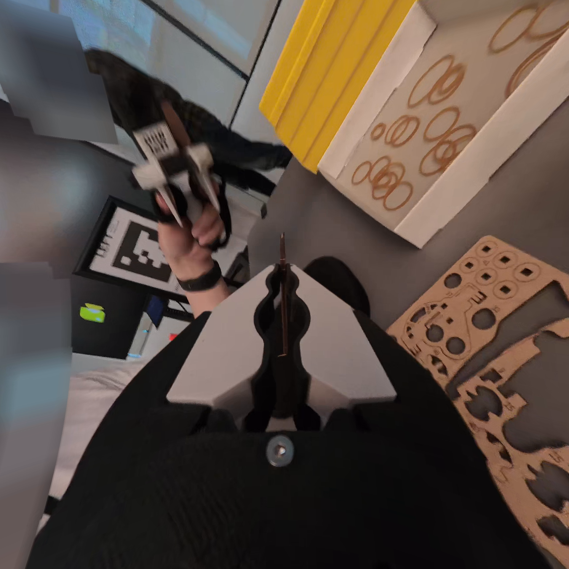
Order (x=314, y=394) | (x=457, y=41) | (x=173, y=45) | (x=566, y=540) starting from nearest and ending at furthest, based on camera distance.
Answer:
(x=314, y=394) → (x=566, y=540) → (x=457, y=41) → (x=173, y=45)

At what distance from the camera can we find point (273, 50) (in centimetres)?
201.0

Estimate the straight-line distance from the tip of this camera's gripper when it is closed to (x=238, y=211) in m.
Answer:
2.688

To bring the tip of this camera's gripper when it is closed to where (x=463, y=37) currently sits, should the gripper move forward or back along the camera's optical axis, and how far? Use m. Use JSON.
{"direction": "forward", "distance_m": 0.054}

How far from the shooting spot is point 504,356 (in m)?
0.120

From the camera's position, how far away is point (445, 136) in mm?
192

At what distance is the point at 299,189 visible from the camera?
424 mm

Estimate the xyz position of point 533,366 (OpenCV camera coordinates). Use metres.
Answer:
(0.118, 0.039, 0.113)

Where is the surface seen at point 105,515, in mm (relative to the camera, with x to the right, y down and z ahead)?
(-31, 40, 42)

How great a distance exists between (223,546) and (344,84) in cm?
34.9

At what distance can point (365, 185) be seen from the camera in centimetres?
26.2

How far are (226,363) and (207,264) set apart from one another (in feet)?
0.951

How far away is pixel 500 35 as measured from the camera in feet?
0.583

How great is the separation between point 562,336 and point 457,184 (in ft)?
0.325

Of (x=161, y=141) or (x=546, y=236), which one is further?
(x=161, y=141)

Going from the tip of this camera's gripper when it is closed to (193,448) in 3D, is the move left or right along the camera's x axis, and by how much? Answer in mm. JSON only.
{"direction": "left", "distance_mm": 18}

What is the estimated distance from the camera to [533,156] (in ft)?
0.453

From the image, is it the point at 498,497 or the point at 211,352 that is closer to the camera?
the point at 498,497

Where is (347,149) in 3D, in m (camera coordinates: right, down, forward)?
(0.078, -0.168, 0.297)

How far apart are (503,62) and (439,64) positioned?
0.071m

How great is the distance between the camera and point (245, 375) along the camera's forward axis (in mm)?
70

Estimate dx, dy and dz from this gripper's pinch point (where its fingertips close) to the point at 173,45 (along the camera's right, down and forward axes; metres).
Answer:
(-0.899, -1.930, 1.790)

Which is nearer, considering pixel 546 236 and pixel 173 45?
pixel 546 236

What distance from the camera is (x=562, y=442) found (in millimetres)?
99

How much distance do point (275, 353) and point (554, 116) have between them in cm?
28.6

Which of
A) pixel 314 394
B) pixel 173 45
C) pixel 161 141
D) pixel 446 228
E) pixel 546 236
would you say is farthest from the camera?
pixel 173 45

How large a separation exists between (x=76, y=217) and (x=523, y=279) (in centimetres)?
162.4
